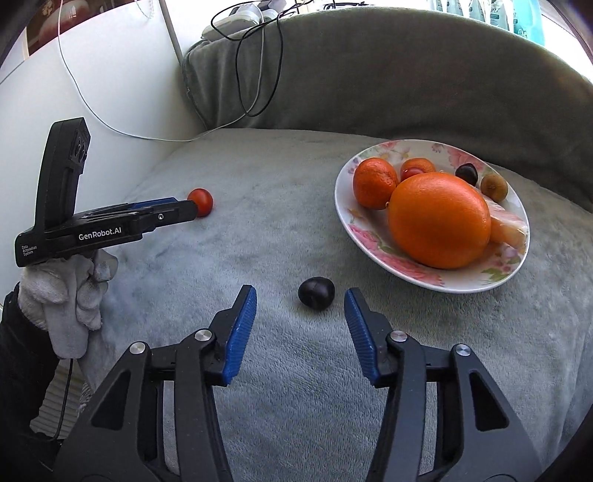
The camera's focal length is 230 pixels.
The distance from the camera to pixel <214, 272> is 18.7 centimeters.
For pixel <115, 235> versus pixel <247, 268>, closer to the camera is pixel <115, 235>.
The distance from the camera to pixel <115, 288> is 19.5 centimeters.
Looking through the camera, pixel <121, 289> is about 19.2 centimeters away.
The Euclidean distance from pixel <156, 85> to pixel <214, 272> measures 42.9 centimeters.
The distance from the camera to pixel <453, 254> is 11.3 centimeters.
Pixel <156, 85> has a depth from the camera of 33.0 centimeters.
